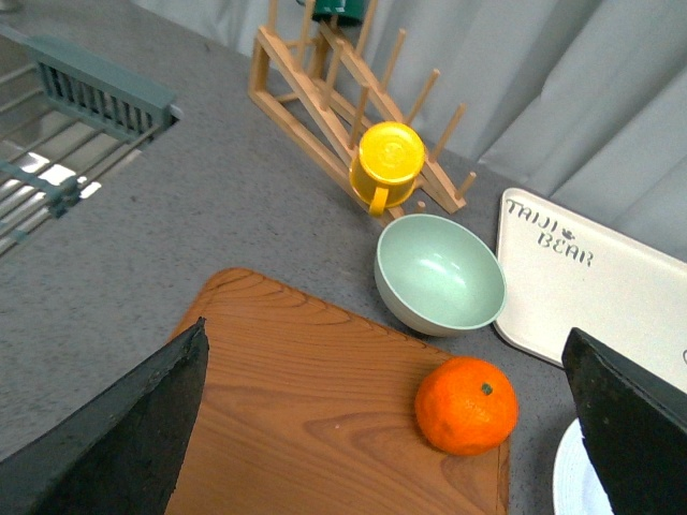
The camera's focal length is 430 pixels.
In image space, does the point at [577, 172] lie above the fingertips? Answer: Yes.
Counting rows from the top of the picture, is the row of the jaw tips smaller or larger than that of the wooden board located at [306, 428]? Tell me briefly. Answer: The row number is smaller for the jaw tips.
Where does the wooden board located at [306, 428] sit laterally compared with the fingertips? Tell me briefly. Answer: About 38 millimetres left.
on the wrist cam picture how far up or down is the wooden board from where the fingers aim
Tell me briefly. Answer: Around 208 millimetres down, I think.
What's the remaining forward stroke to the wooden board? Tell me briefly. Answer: Roughly 143 millimetres ahead of the tips.
